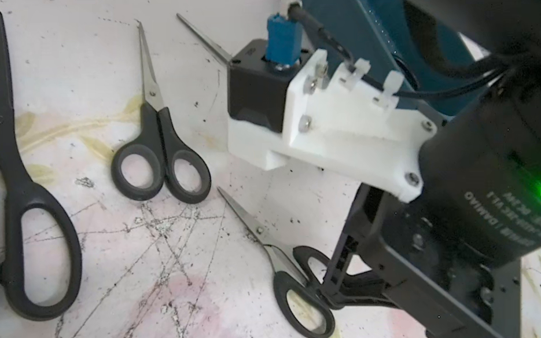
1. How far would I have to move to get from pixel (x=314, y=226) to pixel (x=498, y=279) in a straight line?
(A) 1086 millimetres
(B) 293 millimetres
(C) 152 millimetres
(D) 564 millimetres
(C) 152 millimetres
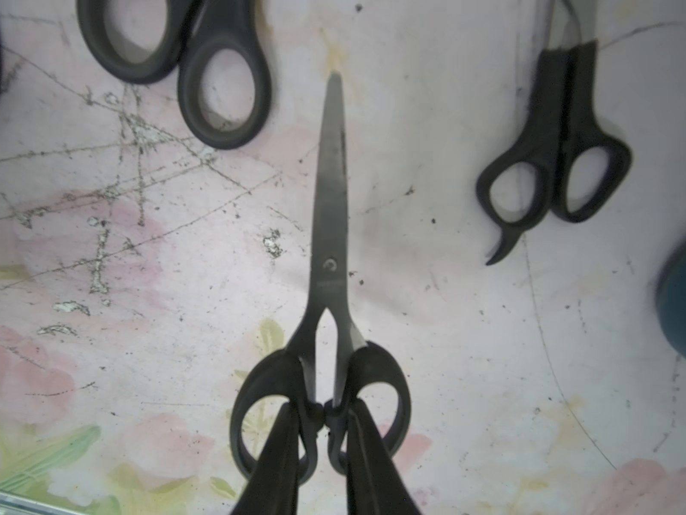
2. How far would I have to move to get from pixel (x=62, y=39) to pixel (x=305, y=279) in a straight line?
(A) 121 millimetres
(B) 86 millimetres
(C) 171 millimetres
(A) 121 millimetres
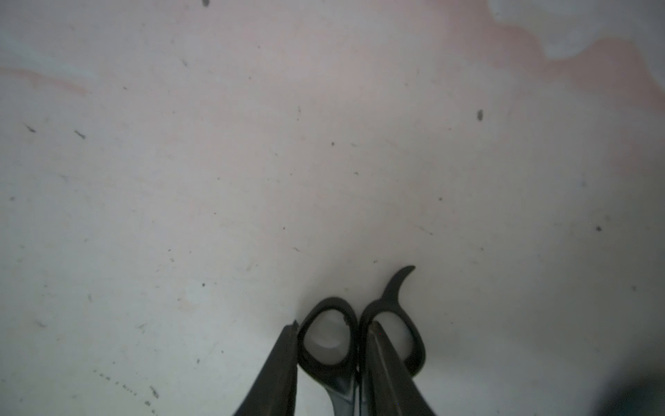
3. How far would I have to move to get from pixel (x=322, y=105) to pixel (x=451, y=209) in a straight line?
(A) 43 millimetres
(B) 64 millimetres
(B) 64 millimetres
